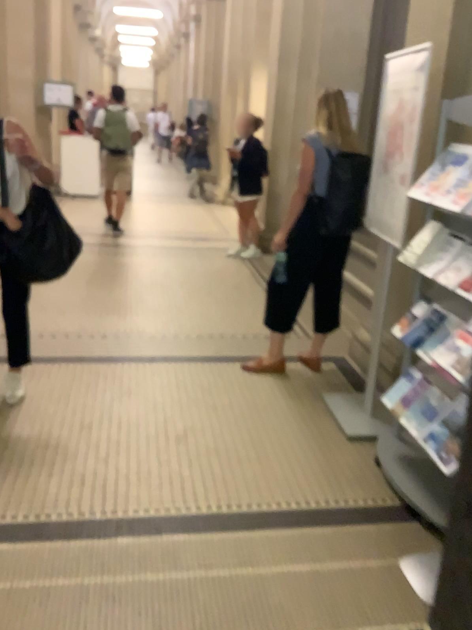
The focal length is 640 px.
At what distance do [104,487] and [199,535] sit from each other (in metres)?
0.48

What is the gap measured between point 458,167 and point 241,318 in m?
2.59

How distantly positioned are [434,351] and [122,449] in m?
1.43

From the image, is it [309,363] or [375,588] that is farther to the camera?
[309,363]

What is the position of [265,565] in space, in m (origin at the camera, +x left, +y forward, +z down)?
(-0.10, 2.21, 0.85)

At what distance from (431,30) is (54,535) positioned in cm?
299

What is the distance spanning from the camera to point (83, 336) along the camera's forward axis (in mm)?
4285

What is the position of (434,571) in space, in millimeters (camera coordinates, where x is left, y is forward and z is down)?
(-669, 2188, 862)

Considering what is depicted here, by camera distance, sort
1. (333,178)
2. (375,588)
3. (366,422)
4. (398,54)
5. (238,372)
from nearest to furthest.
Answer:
(375,588) → (398,54) → (366,422) → (333,178) → (238,372)

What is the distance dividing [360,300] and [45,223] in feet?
8.08

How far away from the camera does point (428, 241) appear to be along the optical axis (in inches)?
102

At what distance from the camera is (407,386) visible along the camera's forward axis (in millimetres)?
2776

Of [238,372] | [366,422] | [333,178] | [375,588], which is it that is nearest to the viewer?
[375,588]

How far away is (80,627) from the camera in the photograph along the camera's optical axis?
1923 millimetres

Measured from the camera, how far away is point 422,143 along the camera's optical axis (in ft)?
9.35

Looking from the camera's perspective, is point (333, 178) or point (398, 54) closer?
point (398, 54)

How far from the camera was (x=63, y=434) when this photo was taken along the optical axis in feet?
9.82

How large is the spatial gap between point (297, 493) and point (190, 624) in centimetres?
82

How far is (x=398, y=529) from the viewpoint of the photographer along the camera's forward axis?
2458 millimetres

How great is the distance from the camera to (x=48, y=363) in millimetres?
3799

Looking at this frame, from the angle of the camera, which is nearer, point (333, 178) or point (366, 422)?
point (366, 422)

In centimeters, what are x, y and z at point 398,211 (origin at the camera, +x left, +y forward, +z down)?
(-73, 286, -46)

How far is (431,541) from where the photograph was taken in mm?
2377
